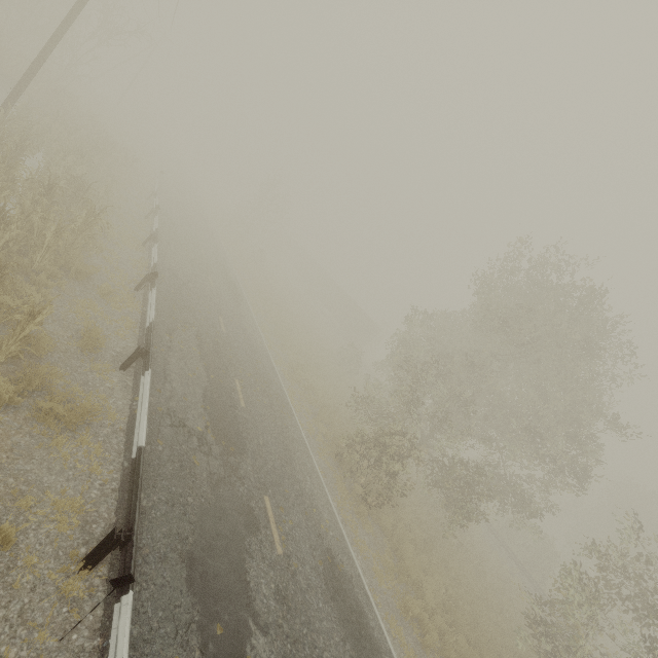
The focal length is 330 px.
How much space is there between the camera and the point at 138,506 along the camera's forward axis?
5414mm

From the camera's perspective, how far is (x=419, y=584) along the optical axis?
12.3 metres

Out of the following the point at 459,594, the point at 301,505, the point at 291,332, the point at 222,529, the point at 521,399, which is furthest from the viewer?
the point at 291,332

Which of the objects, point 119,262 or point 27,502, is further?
point 119,262

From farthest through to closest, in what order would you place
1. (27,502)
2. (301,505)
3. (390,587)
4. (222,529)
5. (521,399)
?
(521,399), (390,587), (301,505), (222,529), (27,502)

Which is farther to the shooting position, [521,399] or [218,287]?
[218,287]

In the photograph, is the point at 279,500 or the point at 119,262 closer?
the point at 279,500

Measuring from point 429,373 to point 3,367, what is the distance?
15.3m

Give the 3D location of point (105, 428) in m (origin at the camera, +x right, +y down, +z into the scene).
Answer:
(-4.88, 2.16, 7.18)

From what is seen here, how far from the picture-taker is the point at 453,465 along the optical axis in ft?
49.5

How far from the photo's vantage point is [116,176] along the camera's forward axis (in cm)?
2147

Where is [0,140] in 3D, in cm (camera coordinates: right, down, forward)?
(-1117, -642, 1119)

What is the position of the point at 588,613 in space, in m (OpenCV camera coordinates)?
(8.41, 9.21, 10.66)

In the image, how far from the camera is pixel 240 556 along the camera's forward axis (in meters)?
7.03

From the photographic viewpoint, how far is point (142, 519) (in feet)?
20.1

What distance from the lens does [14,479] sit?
523cm

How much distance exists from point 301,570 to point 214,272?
60.9 feet

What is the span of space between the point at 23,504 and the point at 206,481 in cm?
350

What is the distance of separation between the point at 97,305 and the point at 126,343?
1.49m

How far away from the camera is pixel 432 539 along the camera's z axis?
16.3 meters

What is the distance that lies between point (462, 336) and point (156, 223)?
2003 cm

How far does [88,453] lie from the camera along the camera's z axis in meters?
6.48

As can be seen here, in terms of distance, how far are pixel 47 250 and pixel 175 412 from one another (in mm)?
5788
